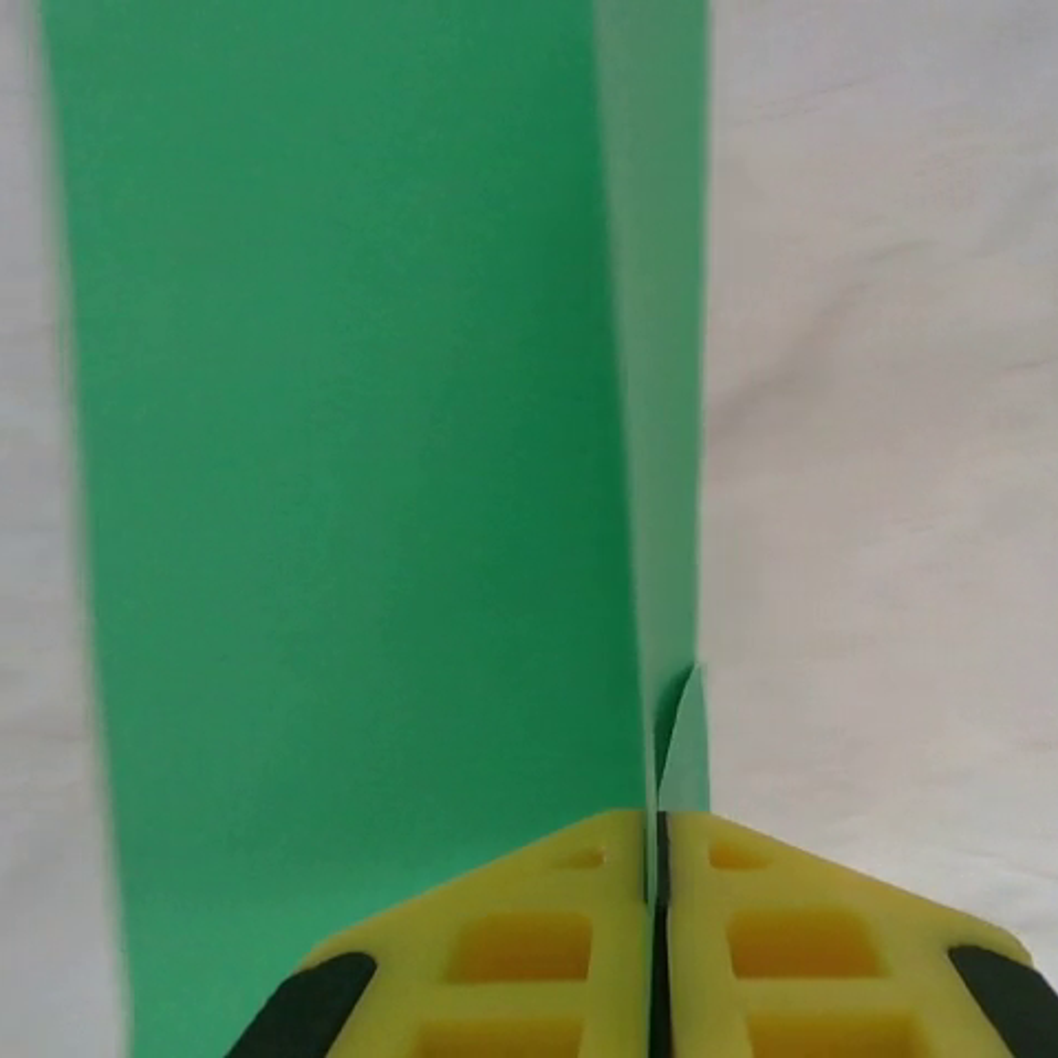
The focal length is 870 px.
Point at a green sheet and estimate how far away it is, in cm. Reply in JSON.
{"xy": [386, 364], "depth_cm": 27.4}
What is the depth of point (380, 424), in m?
0.274
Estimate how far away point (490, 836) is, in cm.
26.7
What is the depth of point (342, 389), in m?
0.277
